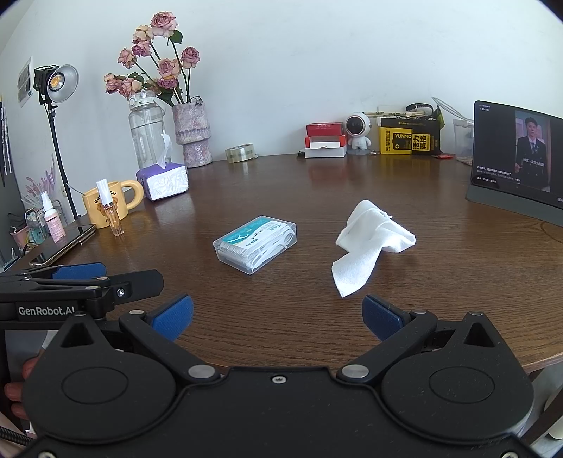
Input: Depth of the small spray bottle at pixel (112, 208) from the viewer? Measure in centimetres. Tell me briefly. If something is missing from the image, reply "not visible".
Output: The camera is 38.4 cm from the small spray bottle at pixel (112, 208).
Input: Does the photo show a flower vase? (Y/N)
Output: Y
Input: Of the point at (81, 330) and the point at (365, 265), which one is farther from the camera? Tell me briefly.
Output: The more distant is the point at (365, 265).
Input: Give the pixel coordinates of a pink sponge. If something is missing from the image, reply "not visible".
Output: not visible
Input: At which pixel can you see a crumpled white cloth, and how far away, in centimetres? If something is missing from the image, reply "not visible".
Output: (369, 247), 21.0 cm
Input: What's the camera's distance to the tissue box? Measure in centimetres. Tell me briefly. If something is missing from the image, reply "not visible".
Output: I'd say 53.5 cm.
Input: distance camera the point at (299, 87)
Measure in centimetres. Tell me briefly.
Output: It's 75.0 cm away.
